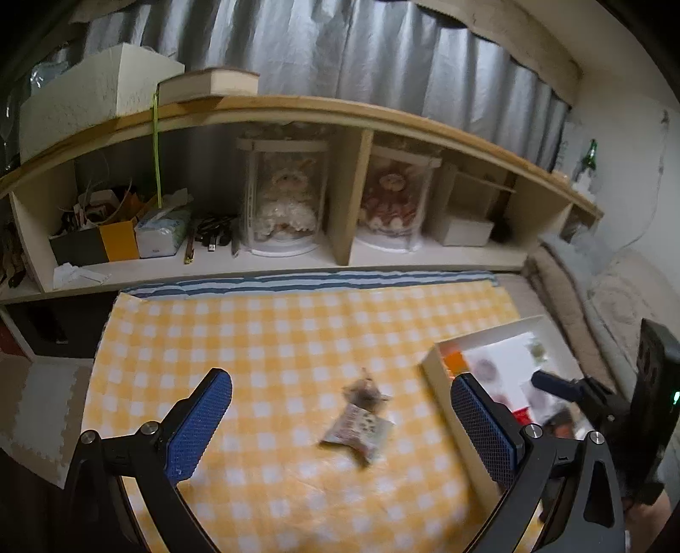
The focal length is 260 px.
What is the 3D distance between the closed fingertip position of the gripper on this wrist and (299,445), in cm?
18.2

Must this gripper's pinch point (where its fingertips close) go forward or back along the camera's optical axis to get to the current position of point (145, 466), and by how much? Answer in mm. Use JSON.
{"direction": "back", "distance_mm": 83}

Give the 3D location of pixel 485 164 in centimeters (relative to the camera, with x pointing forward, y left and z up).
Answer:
(67.8, -44.1, 40.5)

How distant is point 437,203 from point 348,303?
0.388 m

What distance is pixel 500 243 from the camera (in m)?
0.745

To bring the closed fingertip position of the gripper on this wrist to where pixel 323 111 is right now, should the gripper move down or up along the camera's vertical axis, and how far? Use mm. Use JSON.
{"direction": "up", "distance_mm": 284}

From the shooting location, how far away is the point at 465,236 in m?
0.631

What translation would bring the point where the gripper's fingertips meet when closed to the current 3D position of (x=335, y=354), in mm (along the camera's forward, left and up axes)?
(221, 7, -40)

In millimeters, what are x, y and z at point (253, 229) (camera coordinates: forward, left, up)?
(462, 156, 121)

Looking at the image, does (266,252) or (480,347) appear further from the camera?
(266,252)

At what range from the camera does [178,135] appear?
45.7 cm

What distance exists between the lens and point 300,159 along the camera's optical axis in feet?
1.401

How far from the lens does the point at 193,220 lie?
1.720 ft

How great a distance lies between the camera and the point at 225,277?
423 millimetres

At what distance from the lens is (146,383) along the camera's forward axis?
9.91 inches

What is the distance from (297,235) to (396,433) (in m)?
0.373

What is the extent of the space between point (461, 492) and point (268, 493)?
0.219 meters

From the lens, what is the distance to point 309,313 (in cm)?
39.1

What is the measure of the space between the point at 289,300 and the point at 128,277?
1.017 feet

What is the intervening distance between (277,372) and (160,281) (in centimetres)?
26.9

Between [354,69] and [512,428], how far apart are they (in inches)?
28.73

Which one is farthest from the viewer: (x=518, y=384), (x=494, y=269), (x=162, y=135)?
(x=494, y=269)

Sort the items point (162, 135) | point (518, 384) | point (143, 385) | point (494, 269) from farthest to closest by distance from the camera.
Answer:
point (494, 269), point (162, 135), point (518, 384), point (143, 385)

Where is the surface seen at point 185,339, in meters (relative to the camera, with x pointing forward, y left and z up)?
(0.313, 0.203, -0.056)

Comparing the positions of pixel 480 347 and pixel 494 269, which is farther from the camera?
pixel 494 269

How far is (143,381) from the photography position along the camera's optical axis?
9.89 inches

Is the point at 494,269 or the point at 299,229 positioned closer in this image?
the point at 299,229
